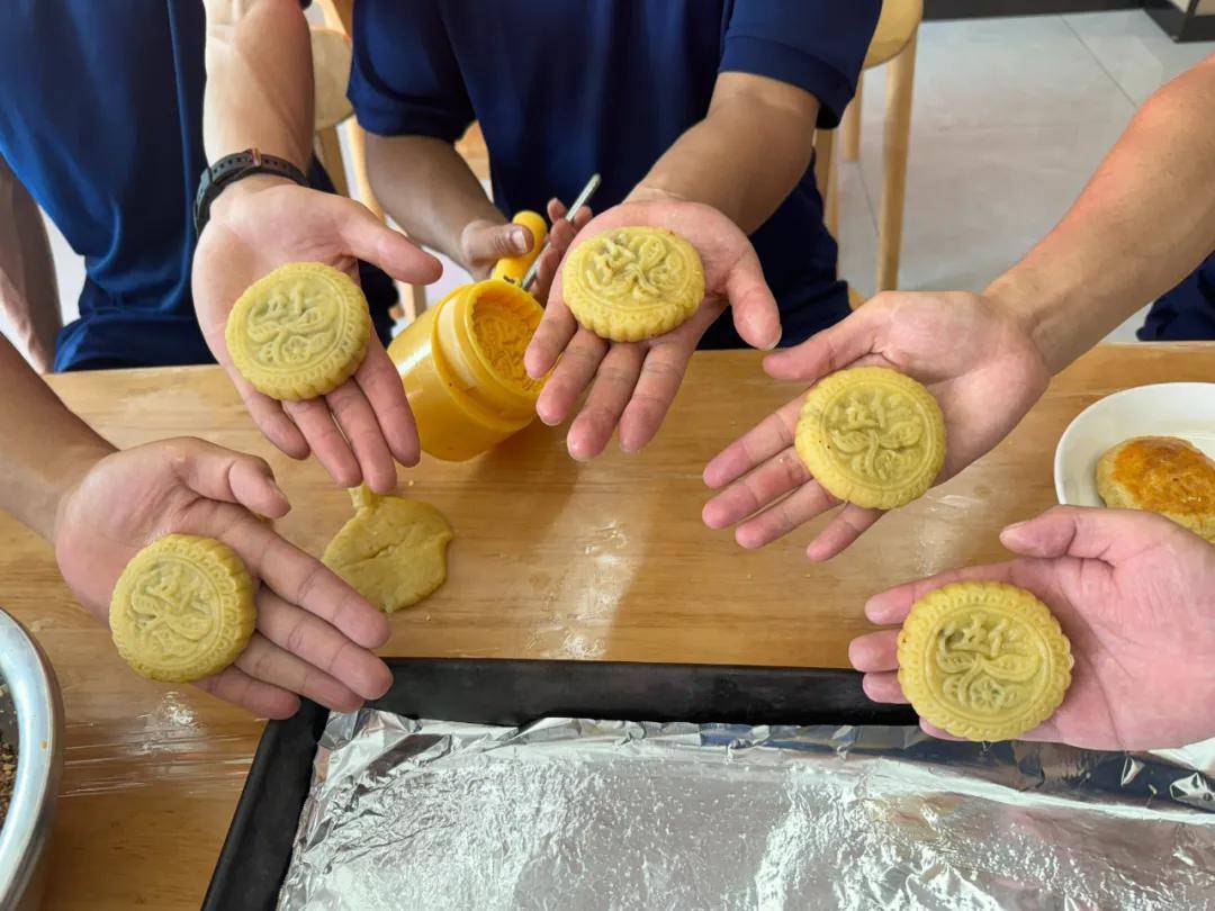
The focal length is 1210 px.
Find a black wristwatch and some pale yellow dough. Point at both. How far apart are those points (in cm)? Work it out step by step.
Black wristwatch: at (234, 173), depth ≈ 71.3 cm
Pale yellow dough: at (390, 549), depth ≈ 66.0 cm
Gap across the image ≈ 23.9 cm
Depth gap = 71.3 - 66.0 = 5.3 cm
Distance = sqrt(gap across the image^2 + depth gap^2) = sqrt(23.9^2 + 5.3^2) = 24.5 cm
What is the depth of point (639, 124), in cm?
82.3
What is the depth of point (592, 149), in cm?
82.3
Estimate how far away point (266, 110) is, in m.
0.751
